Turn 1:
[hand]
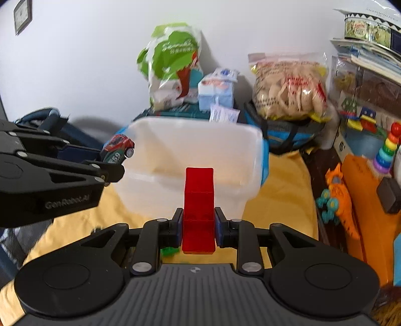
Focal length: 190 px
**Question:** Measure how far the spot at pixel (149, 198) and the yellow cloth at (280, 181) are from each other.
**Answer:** Straight line: 27.8 centimetres.

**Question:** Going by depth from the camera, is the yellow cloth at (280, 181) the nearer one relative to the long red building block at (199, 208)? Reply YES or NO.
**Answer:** NO

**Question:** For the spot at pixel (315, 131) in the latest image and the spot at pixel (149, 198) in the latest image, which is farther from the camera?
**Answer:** The spot at pixel (315, 131) in the latest image is farther.

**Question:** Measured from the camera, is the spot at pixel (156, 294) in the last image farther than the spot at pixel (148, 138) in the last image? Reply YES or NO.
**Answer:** NO

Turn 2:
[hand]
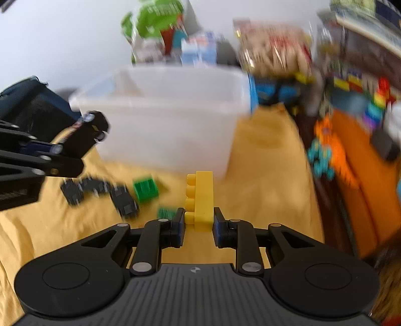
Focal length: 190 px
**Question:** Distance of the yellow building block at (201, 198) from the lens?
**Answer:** Roughly 13.3 centimetres.

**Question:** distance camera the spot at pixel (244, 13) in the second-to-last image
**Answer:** The depth is 43.9 centimetres.

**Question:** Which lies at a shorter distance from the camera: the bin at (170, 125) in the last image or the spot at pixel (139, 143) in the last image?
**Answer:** It's the bin at (170, 125) in the last image.

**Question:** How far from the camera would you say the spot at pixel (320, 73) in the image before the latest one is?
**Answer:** It's about 41.2 centimetres away.

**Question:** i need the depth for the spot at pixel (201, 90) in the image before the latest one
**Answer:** It's roughly 50.5 centimetres from the lens.

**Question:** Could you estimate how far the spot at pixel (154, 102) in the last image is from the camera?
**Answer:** About 20.4 centimetres.

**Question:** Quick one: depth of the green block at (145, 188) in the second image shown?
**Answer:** Maybe 26.4 centimetres.

